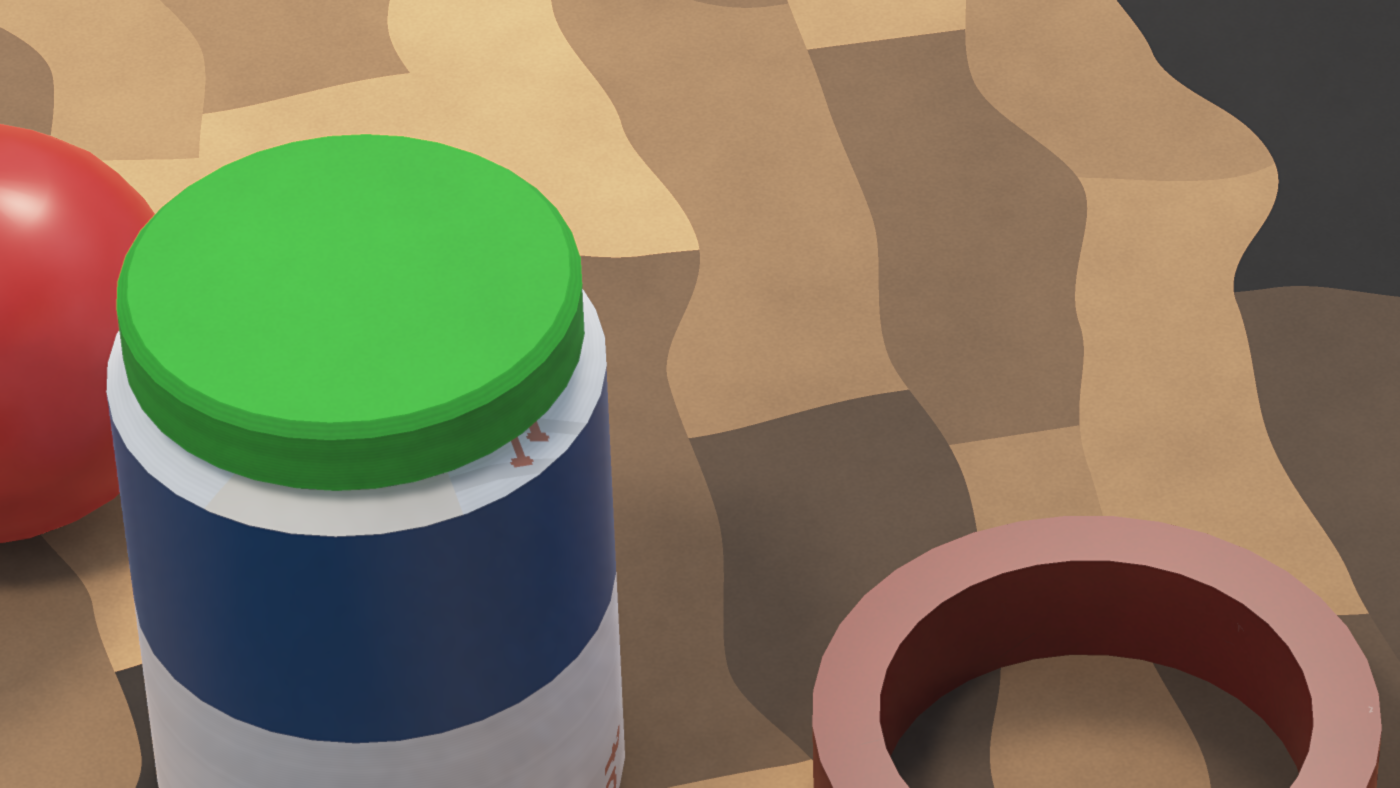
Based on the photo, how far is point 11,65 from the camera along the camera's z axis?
3.686ft

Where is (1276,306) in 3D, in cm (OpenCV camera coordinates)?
(11.3, -1.7, 105.7)

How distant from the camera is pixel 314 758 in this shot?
0.904 metres

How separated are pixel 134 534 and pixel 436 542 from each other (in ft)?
0.196

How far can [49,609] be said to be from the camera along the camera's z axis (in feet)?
3.284

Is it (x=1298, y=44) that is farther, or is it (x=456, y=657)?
(x=1298, y=44)

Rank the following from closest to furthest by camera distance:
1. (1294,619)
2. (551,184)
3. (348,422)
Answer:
(348,422)
(1294,619)
(551,184)

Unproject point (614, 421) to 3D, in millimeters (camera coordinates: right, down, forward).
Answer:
(-16, 5, 1036)

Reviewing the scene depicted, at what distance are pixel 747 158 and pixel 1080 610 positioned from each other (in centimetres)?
15.8

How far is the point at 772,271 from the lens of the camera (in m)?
1.068

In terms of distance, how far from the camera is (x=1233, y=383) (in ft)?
3.412

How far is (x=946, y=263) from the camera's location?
3.506 ft

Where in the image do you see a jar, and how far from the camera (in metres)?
[368,477], 0.865 metres

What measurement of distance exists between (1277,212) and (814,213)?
0.305 ft

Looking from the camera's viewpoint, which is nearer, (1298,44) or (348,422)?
(348,422)

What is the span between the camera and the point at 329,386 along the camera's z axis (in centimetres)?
86.6

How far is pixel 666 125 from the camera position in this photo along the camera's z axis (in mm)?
1103

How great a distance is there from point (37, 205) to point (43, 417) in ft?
0.128
